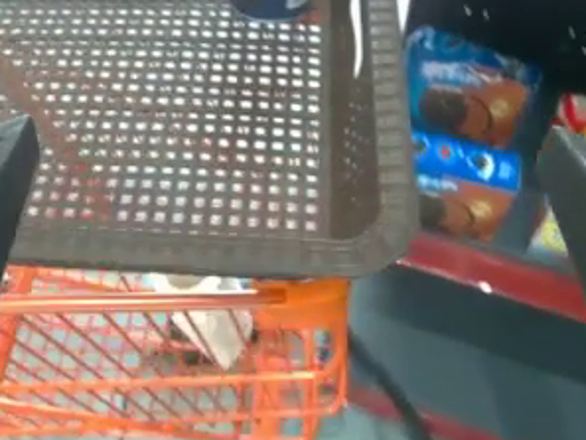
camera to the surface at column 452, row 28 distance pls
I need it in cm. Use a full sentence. The surface at column 452, row 28 lies at roughly 71.3 centimetres from the camera.
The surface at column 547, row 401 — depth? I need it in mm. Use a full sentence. The range from the camera to the surface at column 547, row 401 is 988 millimetres.
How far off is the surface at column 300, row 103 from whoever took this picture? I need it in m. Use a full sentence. The estimated depth of the surface at column 300, row 103 from the camera is 0.399 metres.
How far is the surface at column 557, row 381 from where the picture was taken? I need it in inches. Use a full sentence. In camera coordinates, the surface at column 557, row 381 has a depth of 39.4 inches.
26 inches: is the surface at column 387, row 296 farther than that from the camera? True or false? True
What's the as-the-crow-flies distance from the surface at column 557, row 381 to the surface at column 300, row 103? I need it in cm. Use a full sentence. The estimated distance from the surface at column 300, row 103 to the surface at column 557, row 381 is 77.6 centimetres.
